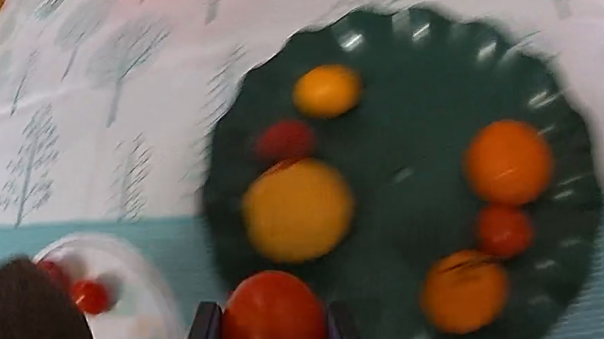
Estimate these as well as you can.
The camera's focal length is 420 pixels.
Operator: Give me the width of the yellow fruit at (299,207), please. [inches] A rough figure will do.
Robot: about 2 inches
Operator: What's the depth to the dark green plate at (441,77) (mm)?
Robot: about 250 millimetres
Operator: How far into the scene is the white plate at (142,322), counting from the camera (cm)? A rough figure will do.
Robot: about 27 centimetres
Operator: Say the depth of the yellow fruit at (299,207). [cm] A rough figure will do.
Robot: about 21 centimetres
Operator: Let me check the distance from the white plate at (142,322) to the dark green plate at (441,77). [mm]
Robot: about 257 millimetres
